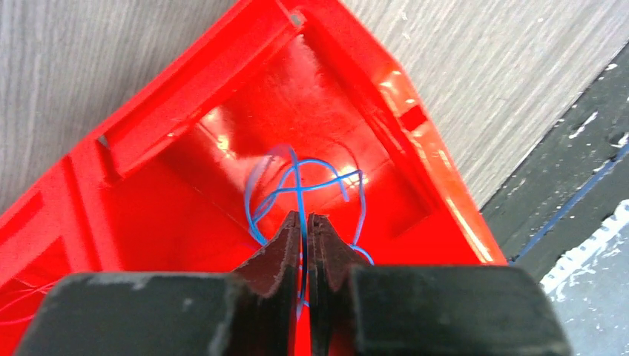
Q1. Which of these two is further from the camera: the red tray at (415, 133), point (205, 263)?
A1. point (205, 263)

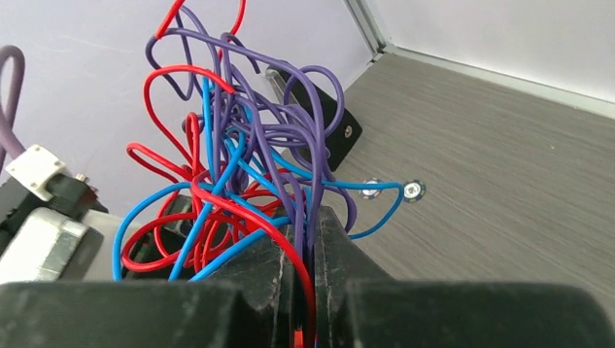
Q2. Which of these two is further from the camera: point (461, 168), point (401, 57)?
A2. point (401, 57)

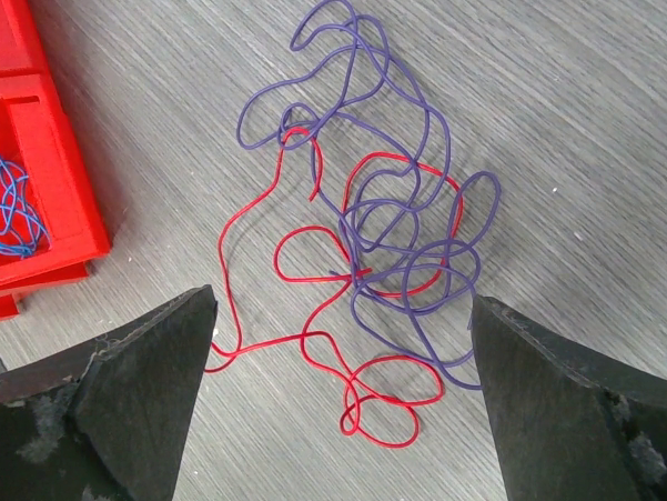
Q3. Which of these two is further from the camera: point (29, 487), point (395, 193)?
A3. point (395, 193)

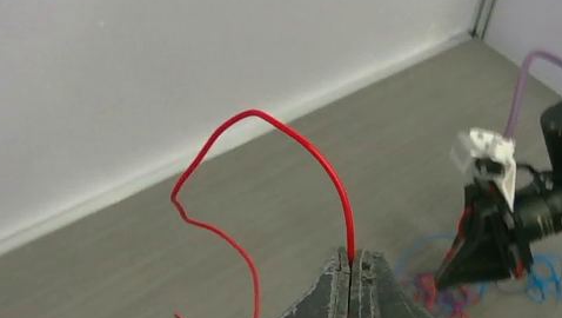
Q4. Which of these two is further from the camera: point (353, 86), point (465, 242)?
A4. point (353, 86)

